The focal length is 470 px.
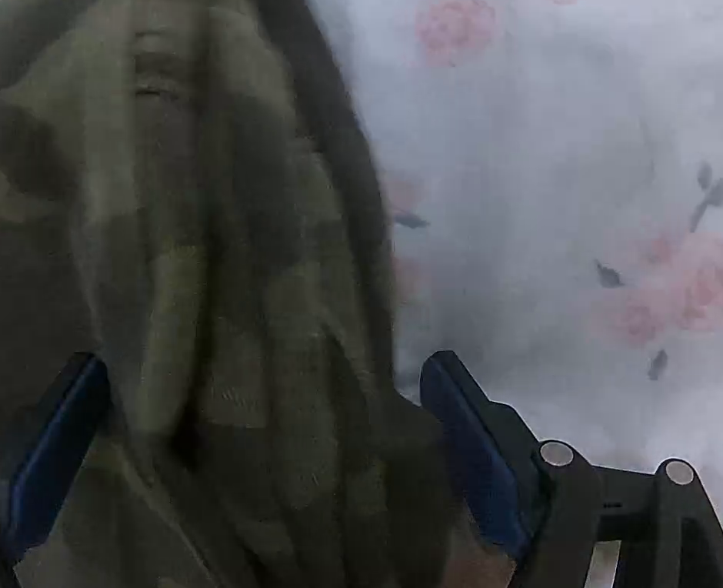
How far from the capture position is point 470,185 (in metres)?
0.094

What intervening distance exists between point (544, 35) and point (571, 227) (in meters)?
0.039

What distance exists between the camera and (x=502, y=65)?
0.285 feet

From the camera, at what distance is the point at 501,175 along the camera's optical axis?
0.299 ft

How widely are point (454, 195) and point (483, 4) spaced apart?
42mm

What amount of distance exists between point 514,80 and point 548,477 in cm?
7.5

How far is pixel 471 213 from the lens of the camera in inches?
3.74

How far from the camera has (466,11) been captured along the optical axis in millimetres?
87

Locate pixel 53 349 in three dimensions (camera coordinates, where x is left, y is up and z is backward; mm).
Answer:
(76, -16, -101)

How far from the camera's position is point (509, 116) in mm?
88

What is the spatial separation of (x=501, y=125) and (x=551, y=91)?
0.51 inches

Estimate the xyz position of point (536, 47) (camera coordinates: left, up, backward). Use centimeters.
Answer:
(-3.8, 4.8, -8.3)

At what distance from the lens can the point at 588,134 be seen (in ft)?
0.272

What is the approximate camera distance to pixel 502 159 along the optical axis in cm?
9.1

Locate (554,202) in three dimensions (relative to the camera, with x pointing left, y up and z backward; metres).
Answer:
(-0.039, 0.017, -0.088)

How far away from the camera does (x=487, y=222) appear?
94mm
